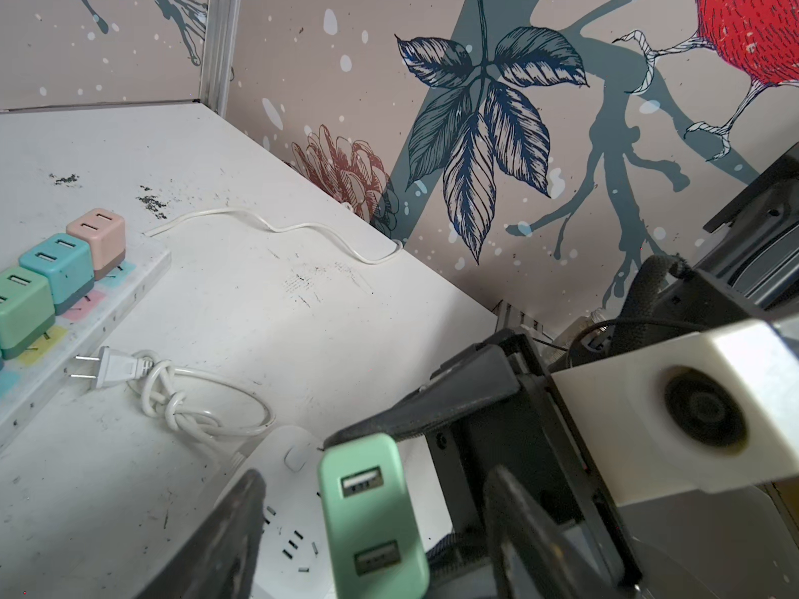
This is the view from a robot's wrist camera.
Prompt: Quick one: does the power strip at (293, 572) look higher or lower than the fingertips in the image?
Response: Lower.

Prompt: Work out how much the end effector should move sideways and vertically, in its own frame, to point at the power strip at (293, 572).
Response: Left 53 mm, down 176 mm.

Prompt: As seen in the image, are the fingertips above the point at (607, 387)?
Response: Nope.

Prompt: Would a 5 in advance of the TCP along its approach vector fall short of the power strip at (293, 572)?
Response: Nope.

